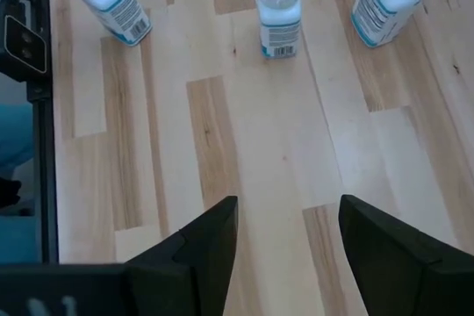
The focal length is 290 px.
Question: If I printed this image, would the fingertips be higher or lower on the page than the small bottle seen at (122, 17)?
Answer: lower

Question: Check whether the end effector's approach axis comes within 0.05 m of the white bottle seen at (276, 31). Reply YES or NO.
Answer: NO

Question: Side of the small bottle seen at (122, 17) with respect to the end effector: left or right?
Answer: left

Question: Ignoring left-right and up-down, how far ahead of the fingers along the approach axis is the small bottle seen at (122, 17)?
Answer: 0.206 m

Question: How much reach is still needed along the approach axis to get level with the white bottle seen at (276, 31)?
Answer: 0.184 m

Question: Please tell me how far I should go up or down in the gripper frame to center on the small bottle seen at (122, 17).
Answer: up: 0.089 m

